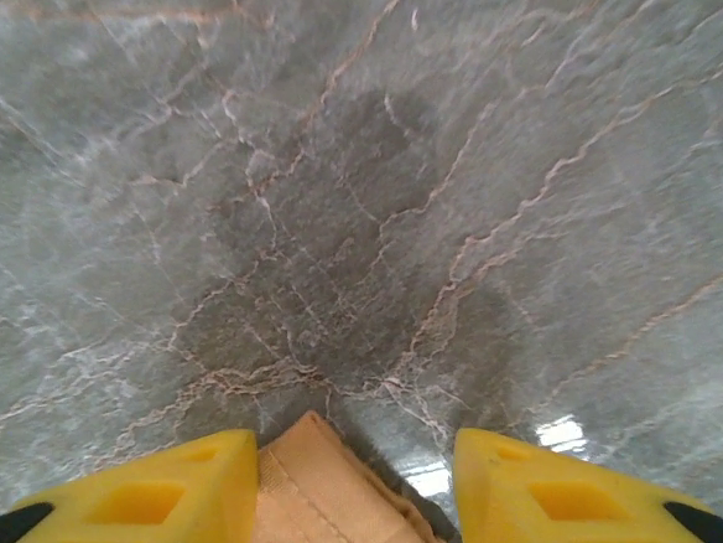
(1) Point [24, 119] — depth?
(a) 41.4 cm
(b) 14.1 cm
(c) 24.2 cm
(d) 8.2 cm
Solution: d
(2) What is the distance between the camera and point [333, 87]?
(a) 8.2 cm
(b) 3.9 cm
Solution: a
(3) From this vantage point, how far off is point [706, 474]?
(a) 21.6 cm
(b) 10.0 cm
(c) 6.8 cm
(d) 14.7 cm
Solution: b
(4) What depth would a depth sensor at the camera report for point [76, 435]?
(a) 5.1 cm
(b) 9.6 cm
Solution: b
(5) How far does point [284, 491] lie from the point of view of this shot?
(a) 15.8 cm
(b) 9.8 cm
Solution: b
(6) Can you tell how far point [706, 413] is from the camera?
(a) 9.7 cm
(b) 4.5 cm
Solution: a
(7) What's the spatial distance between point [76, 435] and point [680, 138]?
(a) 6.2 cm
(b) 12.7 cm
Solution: b
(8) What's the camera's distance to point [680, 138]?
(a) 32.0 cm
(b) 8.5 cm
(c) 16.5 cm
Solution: b
